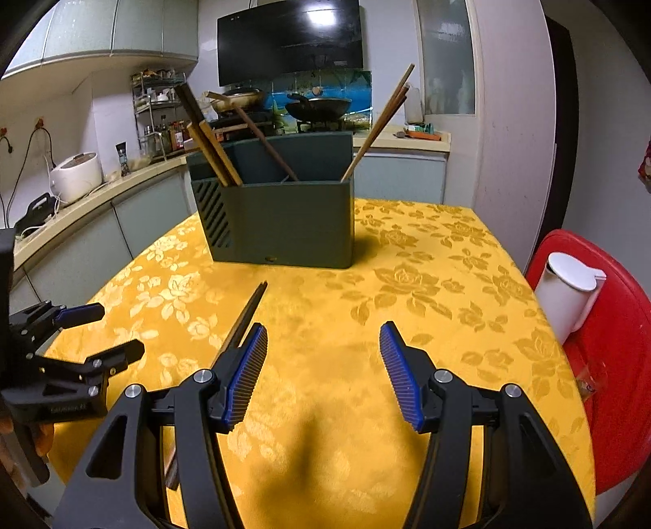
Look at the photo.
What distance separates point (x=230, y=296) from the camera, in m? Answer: 0.288 m
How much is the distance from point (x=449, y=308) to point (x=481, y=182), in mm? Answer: 593 mm
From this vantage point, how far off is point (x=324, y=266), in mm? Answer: 325 mm
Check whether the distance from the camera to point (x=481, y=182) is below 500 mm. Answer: no
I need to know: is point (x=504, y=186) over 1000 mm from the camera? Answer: no
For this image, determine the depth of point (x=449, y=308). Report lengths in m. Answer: 0.246 m
